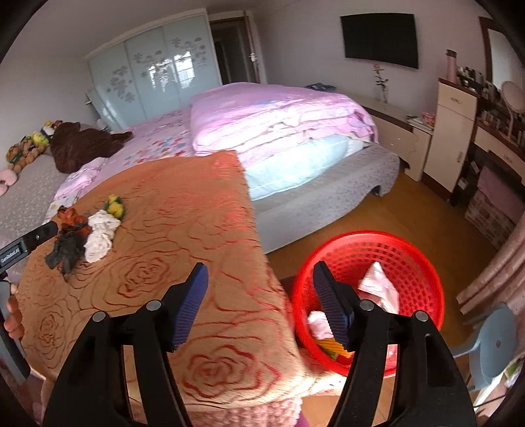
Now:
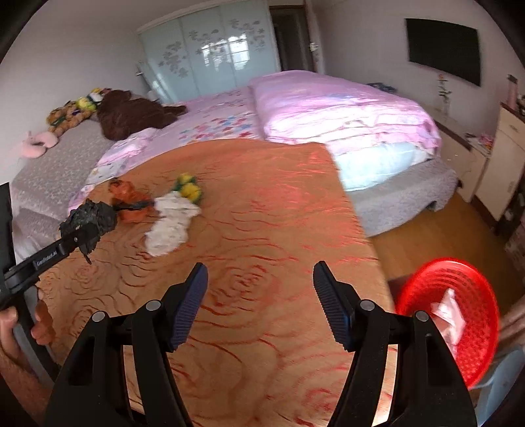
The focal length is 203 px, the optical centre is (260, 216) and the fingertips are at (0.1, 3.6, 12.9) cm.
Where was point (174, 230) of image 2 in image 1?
[101, 240]
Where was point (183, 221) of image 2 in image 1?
[107, 232]
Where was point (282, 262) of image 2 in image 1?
[175, 252]
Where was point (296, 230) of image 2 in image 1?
[190, 227]
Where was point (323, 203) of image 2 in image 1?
[215, 201]
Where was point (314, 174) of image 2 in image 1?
[214, 178]
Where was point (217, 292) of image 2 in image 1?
[129, 281]
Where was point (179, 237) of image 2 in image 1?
[106, 245]
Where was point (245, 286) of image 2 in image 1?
[147, 274]
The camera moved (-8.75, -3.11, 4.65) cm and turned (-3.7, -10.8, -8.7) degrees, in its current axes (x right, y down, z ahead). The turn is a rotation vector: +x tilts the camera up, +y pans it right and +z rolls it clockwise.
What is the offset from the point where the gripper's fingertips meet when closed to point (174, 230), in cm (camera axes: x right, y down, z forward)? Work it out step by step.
In image 1: (101, 240)
Lens distortion: too large to triangulate
Estimated depth ≈ 22.3 cm
Right of the camera ≈ -10.2 cm
Down from the camera ≈ 1.7 cm
Offset = (right, down, depth) - fingertips = (-10.2, 1.7, 22.3) - (0.1, 3.6, 12.9) = (-10.3, -1.9, 9.4) cm
If I closed now, would that point be between the fingertips? no
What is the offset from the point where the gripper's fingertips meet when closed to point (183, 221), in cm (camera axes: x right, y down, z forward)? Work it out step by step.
In image 1: (107, 232)
Lens distortion: too large to triangulate
Estimated depth ≈ 23.4 cm
Right of the camera ≈ -9.4 cm
Down from the camera ≈ 0.6 cm
Offset = (right, down, depth) - fingertips = (-9.4, 0.6, 23.4) - (0.1, 3.6, 12.9) = (-9.5, -3.0, 10.5) cm
If I closed now, would that point be between the fingertips? no
